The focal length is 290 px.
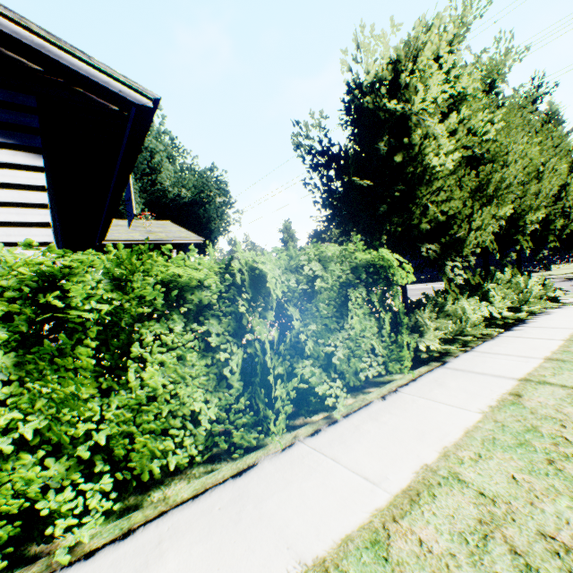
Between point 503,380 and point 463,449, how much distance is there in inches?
80.6

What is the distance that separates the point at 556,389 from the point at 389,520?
10.4 feet

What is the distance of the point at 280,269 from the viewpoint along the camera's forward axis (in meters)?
3.54

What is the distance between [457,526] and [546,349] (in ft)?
16.2

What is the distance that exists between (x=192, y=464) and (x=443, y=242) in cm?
517

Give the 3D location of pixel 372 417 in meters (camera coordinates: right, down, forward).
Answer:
(1.04, 1.60, 3.50)

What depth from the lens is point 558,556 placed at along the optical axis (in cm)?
165

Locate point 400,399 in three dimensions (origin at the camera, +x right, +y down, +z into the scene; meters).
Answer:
(1.55, 1.54, 3.89)

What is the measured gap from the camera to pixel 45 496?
1990 mm

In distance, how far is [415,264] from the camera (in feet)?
132

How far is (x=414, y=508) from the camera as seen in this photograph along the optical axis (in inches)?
82.6

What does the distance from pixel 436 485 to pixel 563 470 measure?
1.03m

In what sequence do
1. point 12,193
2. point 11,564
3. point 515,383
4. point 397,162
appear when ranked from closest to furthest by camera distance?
point 11,564, point 12,193, point 515,383, point 397,162

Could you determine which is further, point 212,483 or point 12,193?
point 12,193

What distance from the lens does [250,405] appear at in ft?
14.9

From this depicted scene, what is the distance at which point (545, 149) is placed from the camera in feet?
26.6

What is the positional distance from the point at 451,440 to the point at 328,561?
1.78 m

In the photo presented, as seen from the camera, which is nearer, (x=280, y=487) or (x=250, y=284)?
(x=280, y=487)

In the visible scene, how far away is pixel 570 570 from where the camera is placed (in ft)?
5.15

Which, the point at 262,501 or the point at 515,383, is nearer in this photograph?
the point at 262,501

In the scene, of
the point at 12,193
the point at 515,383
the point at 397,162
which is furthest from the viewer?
the point at 397,162

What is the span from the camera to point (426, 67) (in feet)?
15.8

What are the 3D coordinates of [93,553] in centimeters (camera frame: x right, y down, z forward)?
(-137, 190, 203)
